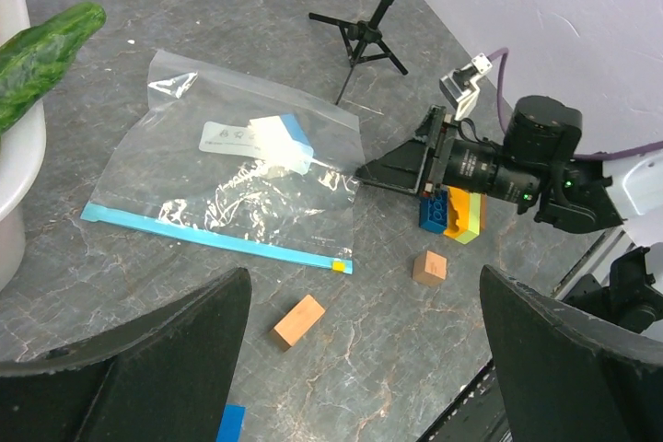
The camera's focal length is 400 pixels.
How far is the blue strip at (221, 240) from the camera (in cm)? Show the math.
Physical span ≈ 26.8 cm
Edge pixels: (83, 210), (352, 270)
Apparent span = sqrt((352 - 83)^2 + (270 - 210)^2) = 276 px
Distance = focal length * physical span / apparent span = 400 * 26.8 / 276 = 38.8 cm
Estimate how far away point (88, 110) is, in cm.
40.4
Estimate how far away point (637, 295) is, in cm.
48.2
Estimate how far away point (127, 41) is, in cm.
46.4
